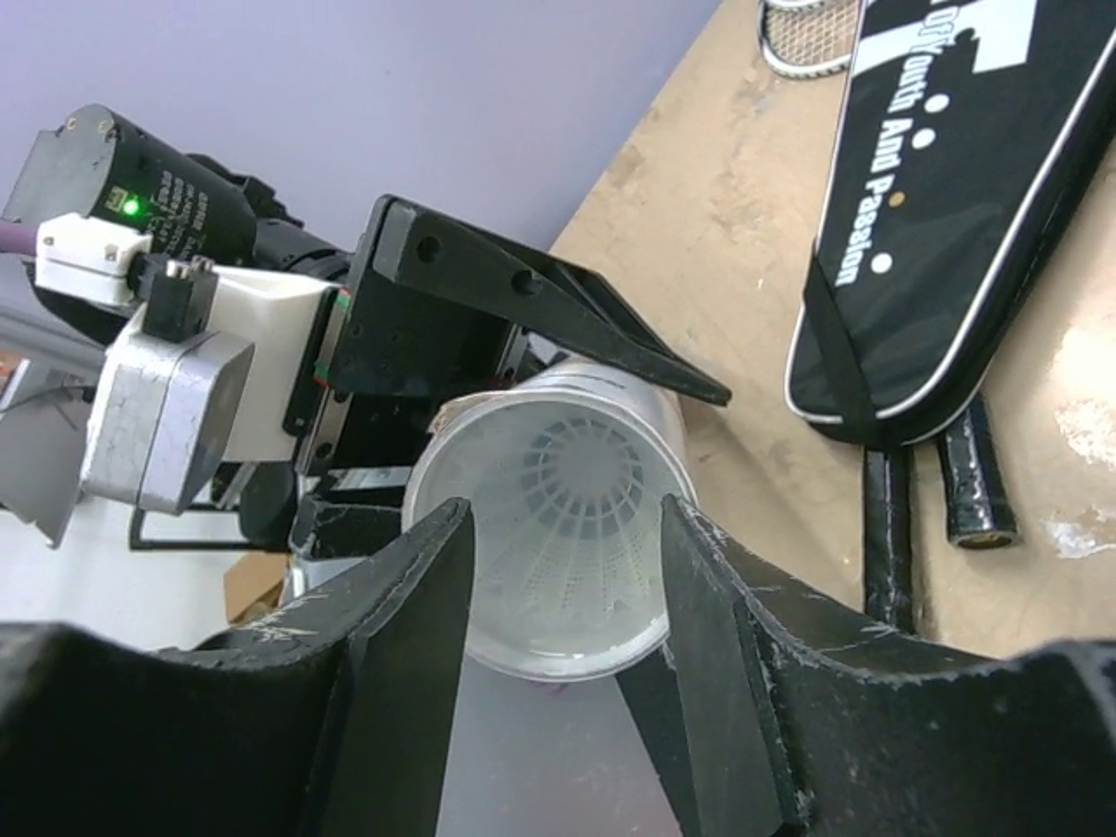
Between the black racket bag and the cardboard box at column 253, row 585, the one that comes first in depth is the black racket bag.
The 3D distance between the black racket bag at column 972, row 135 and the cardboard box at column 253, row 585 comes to 2.769 m.
